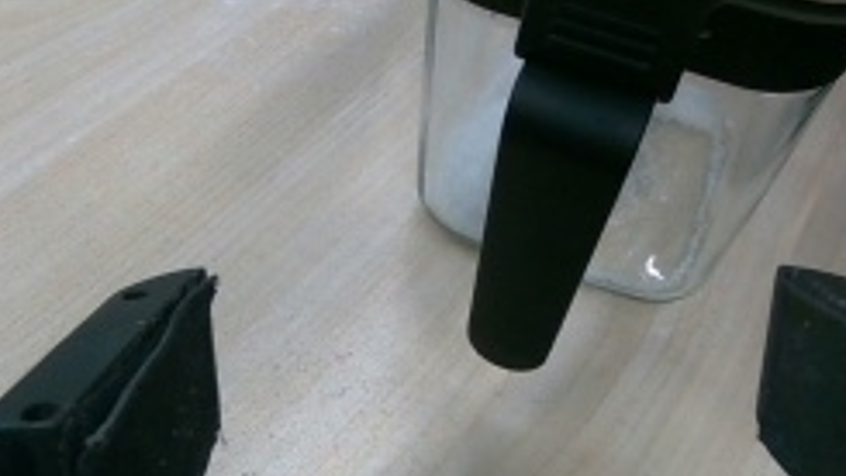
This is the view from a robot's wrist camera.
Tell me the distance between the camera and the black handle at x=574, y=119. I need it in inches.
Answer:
About 3.9 inches
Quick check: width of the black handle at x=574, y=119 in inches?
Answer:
About 0.7 inches
